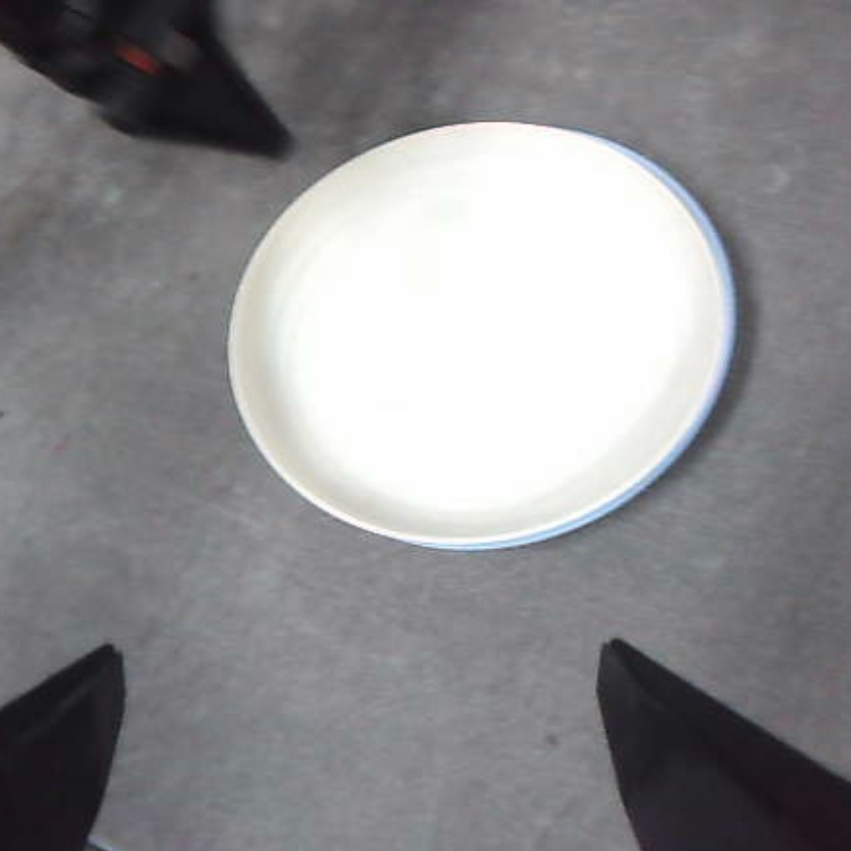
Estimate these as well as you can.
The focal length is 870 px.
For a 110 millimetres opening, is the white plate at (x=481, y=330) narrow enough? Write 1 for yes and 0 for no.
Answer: 0
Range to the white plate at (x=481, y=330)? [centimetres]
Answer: Depth: 39.3 centimetres.
